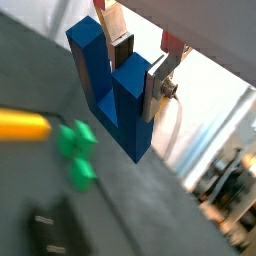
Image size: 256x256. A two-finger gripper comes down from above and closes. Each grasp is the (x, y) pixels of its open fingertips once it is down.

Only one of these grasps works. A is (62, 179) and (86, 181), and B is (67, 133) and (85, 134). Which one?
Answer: B

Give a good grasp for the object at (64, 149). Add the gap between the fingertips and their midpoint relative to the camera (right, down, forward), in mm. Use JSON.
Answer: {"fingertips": [[72, 129], [92, 154]], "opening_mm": 84, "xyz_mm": [-124, 27, 456]}

